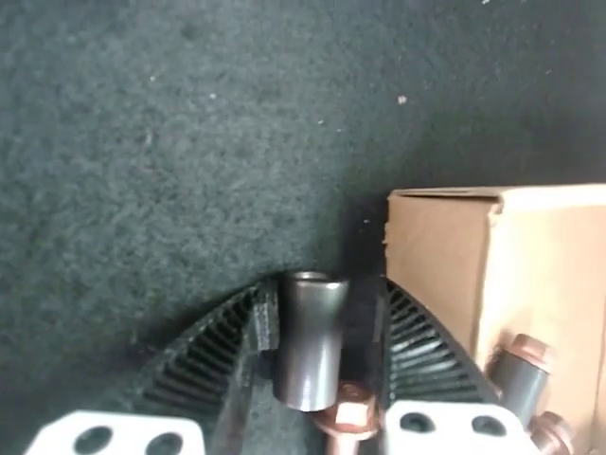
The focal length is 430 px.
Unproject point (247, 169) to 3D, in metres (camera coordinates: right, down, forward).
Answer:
(-0.019, -0.017, 0.123)

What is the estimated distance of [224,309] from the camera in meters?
0.115

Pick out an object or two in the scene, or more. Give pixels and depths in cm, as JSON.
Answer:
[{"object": "dark sleeve", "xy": [311, 336], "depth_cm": 12.0}, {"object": "cardboard box", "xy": [529, 256], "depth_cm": 18.7}]

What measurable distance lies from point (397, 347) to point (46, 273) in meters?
0.085

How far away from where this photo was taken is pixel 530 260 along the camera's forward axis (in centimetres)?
18.8

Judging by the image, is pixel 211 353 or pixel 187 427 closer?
pixel 187 427

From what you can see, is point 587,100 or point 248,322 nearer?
point 248,322

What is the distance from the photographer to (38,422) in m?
0.106

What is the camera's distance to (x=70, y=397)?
10.9 cm

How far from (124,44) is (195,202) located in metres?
0.042

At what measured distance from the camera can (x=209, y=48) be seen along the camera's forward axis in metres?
0.113

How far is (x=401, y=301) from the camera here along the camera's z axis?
12.0 centimetres

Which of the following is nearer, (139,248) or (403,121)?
(139,248)

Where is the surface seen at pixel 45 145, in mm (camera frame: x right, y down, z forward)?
(-61, -19, 98)

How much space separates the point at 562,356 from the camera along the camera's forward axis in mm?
212

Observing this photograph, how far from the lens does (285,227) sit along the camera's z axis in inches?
5.18

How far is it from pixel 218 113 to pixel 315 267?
57 mm

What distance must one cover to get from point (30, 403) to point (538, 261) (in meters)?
0.192
